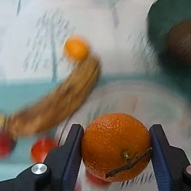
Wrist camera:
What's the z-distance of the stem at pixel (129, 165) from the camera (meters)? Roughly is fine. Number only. 0.10
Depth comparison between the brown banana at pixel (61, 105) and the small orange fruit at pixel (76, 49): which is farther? small orange fruit
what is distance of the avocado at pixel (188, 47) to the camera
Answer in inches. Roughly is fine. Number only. 9
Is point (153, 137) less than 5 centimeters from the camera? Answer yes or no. No.
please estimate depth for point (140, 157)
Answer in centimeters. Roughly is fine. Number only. 10
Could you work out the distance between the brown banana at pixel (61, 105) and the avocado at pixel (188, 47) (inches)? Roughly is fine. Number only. 7
